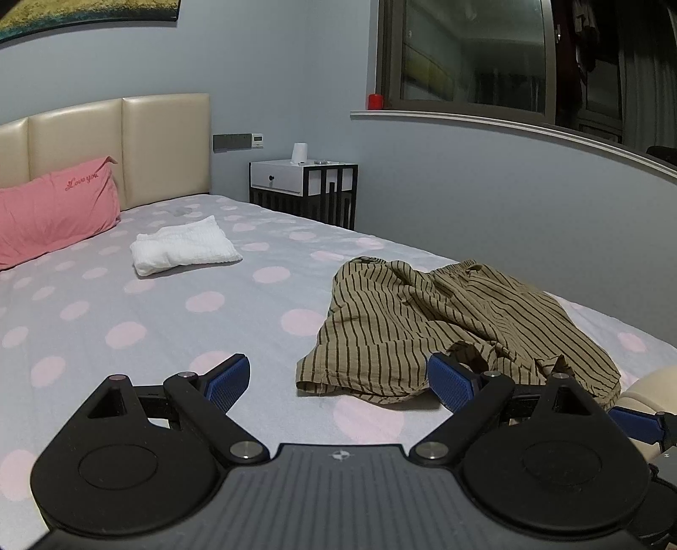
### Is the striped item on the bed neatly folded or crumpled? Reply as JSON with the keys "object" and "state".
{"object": "striped item", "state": "crumpled"}

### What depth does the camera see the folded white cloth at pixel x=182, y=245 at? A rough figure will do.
Approximately 24 inches

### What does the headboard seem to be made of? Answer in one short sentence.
It seems to be padded and covered in leather or imitation leather.

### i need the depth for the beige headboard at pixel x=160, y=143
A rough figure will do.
Approximately 44 inches

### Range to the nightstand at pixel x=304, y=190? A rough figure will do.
Approximately 56 inches

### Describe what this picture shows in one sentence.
A black gripper is in front of a bed with a polka-dot sheet, on which lie a pink pillow, a white cloth and a crumpled striped garment, with a nightstand and a window beyond.

